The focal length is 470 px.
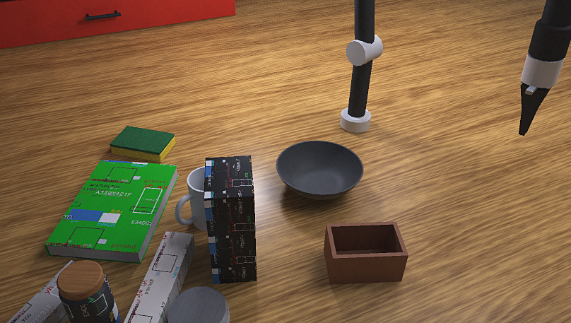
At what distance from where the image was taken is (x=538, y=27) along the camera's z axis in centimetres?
68.9

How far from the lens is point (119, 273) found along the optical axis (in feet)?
2.436

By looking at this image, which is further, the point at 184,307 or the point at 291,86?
the point at 291,86

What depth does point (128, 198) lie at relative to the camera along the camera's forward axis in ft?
2.770

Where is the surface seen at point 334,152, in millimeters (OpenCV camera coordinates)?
(100, -19, 957)

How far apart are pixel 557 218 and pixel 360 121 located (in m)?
0.427

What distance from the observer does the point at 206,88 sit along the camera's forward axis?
4.014ft

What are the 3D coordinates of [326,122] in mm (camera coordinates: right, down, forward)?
(97, -91, 1105)

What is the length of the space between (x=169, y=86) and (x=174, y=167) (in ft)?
1.256

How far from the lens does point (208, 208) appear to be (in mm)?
632

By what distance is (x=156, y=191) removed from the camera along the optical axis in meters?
0.861

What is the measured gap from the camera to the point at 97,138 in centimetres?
103.7

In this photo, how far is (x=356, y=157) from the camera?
0.921m

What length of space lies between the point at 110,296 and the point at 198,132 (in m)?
0.503

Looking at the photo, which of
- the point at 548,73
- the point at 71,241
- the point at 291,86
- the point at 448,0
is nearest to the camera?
the point at 548,73

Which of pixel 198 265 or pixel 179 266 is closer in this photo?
pixel 179 266

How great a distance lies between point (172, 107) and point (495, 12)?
4.104 feet

